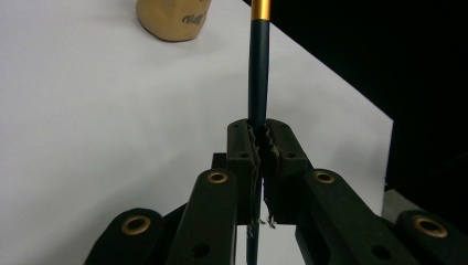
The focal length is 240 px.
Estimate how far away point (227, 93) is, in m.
0.277
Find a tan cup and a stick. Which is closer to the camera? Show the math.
Tan cup: pixel (171, 19), depth ≈ 26.9 cm
Stick: pixel (257, 71), depth ≈ 8.6 cm
Depths: 8.6 < 26.9
Answer: stick
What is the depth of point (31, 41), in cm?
20.1
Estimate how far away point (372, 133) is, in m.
0.384
